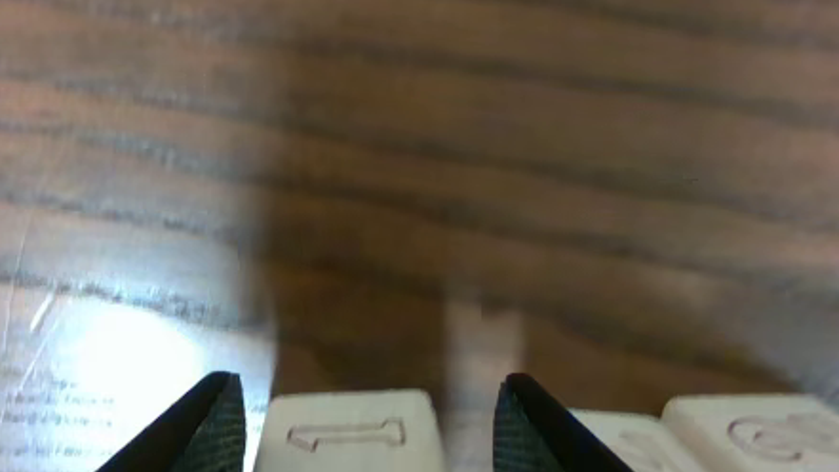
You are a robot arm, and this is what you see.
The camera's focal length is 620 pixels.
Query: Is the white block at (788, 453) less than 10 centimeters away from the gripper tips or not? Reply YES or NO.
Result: YES.
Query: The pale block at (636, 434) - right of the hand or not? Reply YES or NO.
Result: YES.
